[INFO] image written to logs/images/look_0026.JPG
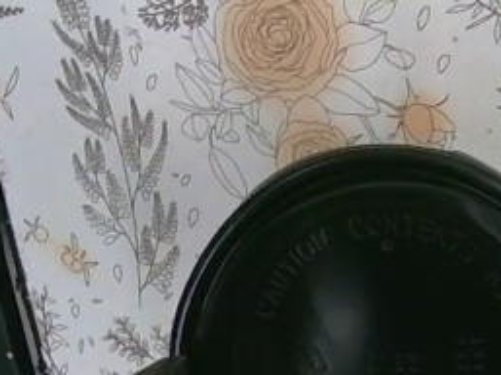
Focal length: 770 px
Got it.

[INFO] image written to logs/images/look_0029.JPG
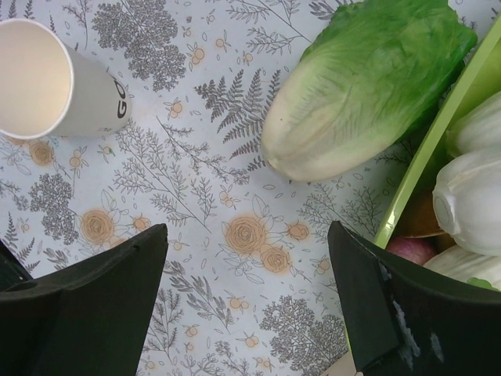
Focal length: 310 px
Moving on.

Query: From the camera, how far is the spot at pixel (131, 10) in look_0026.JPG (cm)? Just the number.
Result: 27.1
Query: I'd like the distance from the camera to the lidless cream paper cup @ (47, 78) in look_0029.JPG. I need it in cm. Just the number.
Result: 27.5
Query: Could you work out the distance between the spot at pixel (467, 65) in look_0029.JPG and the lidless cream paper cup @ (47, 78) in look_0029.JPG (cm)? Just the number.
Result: 34.4
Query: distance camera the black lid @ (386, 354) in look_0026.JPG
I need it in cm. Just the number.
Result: 14.7
